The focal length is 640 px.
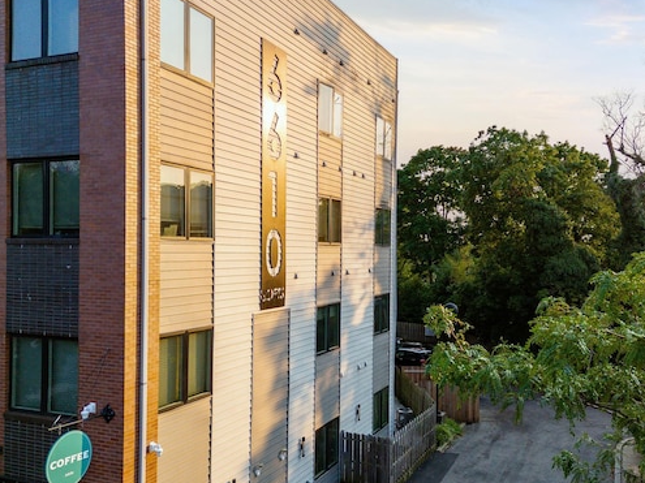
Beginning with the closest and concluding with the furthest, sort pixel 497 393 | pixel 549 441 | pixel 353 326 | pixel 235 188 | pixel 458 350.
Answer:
1. pixel 497 393
2. pixel 458 350
3. pixel 235 188
4. pixel 353 326
5. pixel 549 441

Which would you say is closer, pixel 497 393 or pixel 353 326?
pixel 497 393

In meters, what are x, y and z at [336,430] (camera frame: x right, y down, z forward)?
(0.42, 5.46, 18.33)

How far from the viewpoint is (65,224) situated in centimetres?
1098

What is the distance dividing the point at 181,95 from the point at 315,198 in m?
6.09

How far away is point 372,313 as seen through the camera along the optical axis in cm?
2115

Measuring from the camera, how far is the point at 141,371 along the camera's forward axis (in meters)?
10.5

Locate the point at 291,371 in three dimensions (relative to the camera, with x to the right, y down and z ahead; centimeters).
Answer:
(-77, 321, 1566)

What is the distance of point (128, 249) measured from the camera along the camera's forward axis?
33.9ft

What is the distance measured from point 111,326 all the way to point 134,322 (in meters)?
0.36

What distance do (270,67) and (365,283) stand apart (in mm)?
8365

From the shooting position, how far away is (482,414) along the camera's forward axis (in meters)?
27.4

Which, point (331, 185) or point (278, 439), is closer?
point (278, 439)

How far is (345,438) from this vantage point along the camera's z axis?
60.3ft

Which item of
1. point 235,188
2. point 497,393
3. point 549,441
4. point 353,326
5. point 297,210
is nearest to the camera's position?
point 497,393

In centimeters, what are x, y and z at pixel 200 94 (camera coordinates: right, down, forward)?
(-232, -279, 1223)

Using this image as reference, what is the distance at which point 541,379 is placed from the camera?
7.03m

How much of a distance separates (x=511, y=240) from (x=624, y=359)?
30.8 meters

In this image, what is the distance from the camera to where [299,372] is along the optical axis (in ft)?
52.6

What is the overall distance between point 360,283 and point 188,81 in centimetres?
1005

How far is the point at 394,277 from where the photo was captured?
23.1m

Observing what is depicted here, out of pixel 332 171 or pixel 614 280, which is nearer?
pixel 614 280

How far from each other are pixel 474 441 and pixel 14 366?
1716 cm
